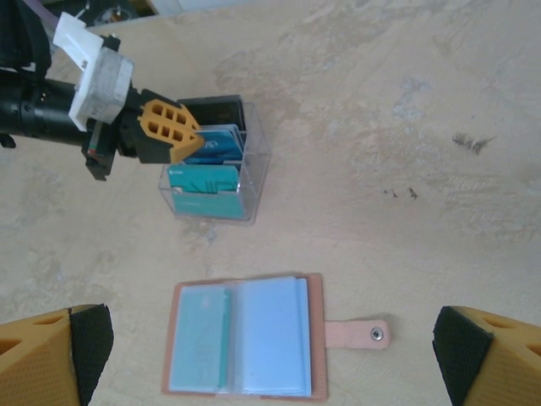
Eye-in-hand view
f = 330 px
Q: From the tips of the fingers, how far is it to the card holder at (246, 339)?
(1) 9.1 inches
(2) 5.8 inches
A: 1
Q: Check whether the teal card at (199, 339) sits less than 20 inches away from the jaw tips.
(1) No
(2) Yes
A: 2
